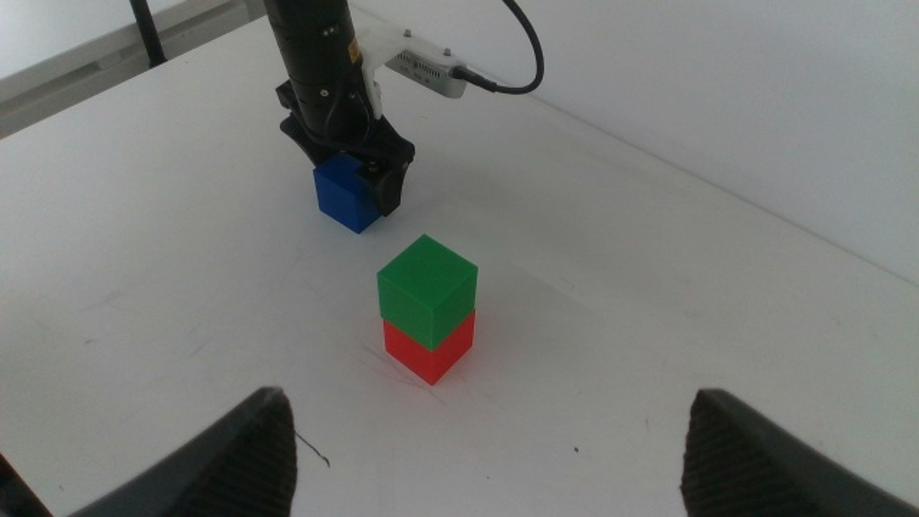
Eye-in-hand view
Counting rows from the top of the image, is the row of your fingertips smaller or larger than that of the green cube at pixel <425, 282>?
larger

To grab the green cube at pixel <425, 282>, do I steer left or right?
left

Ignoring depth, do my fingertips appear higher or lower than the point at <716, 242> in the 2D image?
lower

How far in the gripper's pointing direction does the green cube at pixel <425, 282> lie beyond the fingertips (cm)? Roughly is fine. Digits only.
31

